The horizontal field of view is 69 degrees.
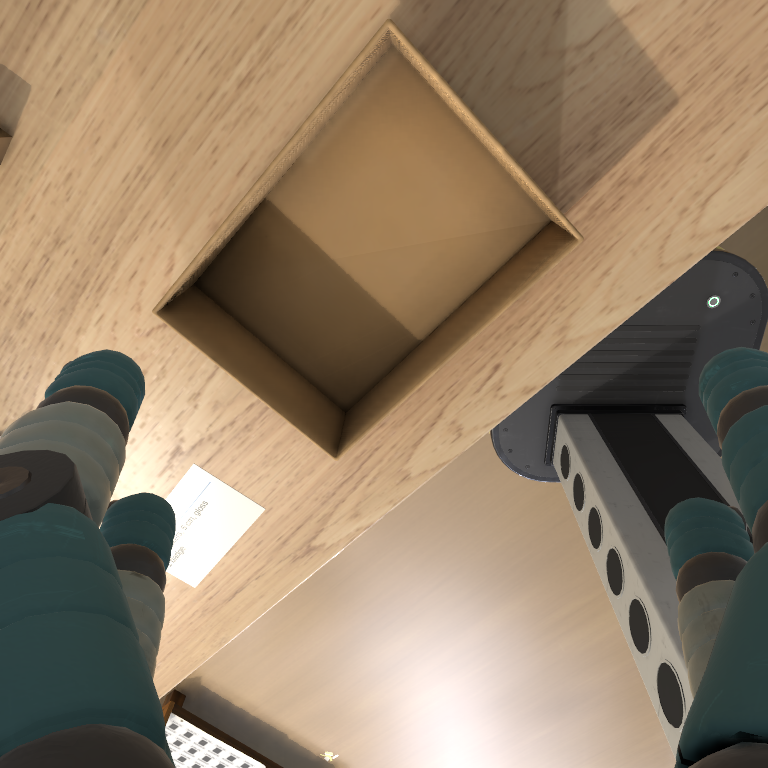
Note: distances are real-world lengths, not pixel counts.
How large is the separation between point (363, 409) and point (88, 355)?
317 mm

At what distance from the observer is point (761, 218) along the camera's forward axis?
1.07 m

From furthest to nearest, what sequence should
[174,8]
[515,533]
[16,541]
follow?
1. [515,533]
2. [174,8]
3. [16,541]

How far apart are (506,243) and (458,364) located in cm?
9.9

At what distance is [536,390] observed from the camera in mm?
447

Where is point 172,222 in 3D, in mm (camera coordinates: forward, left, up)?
(402, 152, 116)

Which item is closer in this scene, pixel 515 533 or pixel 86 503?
pixel 86 503

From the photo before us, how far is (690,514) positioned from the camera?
12.4 centimetres

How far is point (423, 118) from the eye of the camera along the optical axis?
1.194ft

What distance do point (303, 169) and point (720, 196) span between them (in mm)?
283

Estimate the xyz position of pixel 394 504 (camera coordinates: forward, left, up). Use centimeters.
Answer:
(50.1, -0.9, -10.8)

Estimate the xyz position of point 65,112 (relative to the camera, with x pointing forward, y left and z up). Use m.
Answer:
(0.374, 0.213, 0.182)

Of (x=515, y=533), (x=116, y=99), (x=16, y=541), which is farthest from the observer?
(x=515, y=533)

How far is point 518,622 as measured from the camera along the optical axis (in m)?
1.55

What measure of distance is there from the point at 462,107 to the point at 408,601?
1444 mm

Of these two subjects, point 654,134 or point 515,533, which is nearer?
point 654,134

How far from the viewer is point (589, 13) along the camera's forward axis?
1.110ft

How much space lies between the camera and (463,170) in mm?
376

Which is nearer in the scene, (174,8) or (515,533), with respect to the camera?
(174,8)

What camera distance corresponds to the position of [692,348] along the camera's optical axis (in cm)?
93.4

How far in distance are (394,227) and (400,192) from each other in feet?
0.08

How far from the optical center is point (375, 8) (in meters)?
0.34

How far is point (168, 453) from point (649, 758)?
2.00 metres
